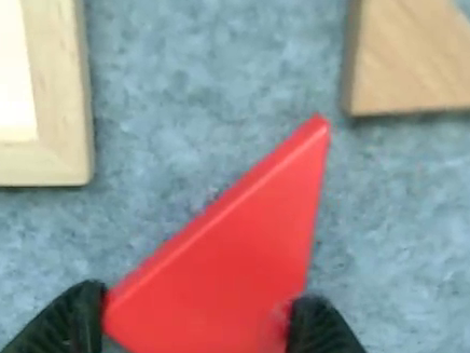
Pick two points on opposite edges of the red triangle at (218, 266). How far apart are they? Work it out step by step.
Physical size: about 3.5 cm
Opposite edges: (155, 253), (305, 284)
Apparent size = sqrt((305 - 155)^2 + (284 - 253)^2) = 153 px
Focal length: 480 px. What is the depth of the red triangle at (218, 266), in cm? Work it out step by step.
Depth = focal length * physical size / apparent size = 480 * 3.5 / 153 = 11.0 cm
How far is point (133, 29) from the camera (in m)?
0.096
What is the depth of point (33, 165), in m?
0.098
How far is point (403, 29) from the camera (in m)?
0.087
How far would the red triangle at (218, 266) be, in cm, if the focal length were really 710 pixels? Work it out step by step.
Depth = focal length * physical size / apparent size = 710 * 3.5 / 153 = 16.2 cm
